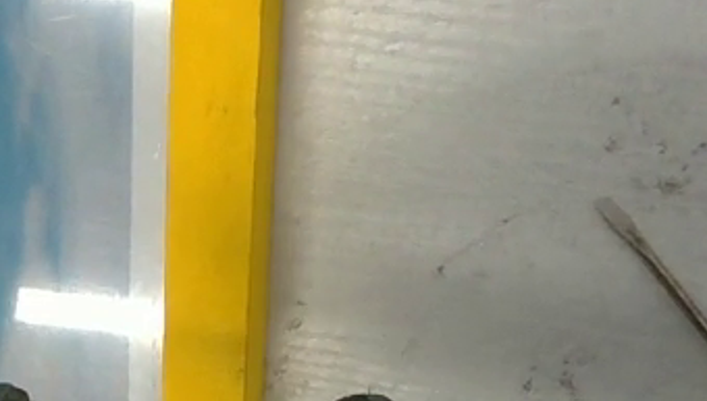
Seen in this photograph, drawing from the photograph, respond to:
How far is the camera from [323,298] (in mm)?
213

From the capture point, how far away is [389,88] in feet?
0.67

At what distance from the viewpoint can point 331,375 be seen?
0.706 ft

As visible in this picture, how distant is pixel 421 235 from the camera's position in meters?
0.21

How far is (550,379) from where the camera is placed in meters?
0.21

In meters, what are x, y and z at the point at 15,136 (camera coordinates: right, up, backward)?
(-0.083, 0.016, -0.214)

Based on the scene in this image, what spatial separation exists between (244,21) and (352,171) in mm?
41

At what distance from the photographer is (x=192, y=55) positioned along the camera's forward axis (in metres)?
0.20

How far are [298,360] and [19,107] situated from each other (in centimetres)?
9.1

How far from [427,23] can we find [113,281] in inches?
3.72

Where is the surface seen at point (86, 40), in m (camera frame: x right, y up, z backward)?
(-0.063, 0.038, -0.209)

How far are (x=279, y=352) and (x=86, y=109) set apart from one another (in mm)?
75

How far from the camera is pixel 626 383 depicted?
8.15 inches

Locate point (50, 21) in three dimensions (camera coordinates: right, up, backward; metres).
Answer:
(-0.071, 0.042, -0.209)

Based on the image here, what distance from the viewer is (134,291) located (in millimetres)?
216

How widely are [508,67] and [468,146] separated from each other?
0.02 metres

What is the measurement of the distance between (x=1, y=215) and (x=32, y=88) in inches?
1.30

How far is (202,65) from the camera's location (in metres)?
0.20
